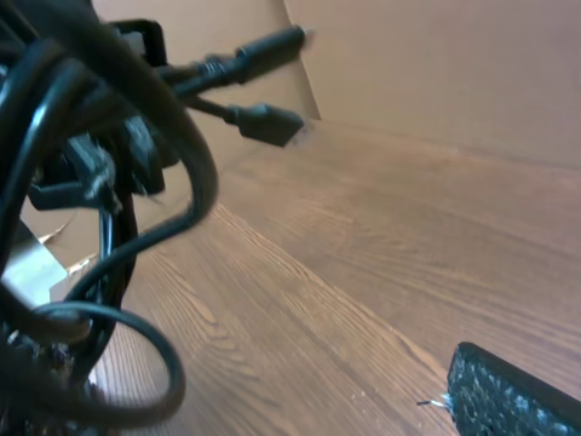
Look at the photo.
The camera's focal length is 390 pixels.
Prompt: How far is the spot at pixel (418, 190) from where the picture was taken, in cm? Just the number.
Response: 69.2

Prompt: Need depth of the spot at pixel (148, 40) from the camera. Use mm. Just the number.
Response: 179

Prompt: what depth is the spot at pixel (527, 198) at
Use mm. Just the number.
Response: 590

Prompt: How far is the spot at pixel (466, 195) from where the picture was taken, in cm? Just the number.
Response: 63.8

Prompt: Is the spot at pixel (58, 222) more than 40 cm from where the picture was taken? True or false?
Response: True

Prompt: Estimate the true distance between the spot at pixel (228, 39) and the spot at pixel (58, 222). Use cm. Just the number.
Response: 59.5

